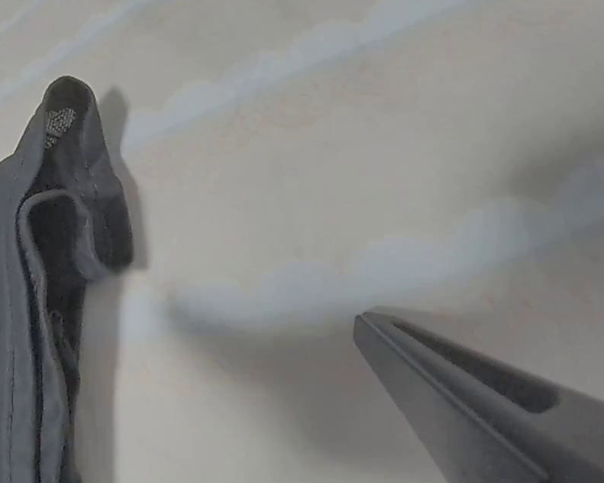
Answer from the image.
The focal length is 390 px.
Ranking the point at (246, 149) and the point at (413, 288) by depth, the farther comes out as the point at (246, 149).
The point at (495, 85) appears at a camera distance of 11 cm.
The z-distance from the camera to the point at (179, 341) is 13 cm.
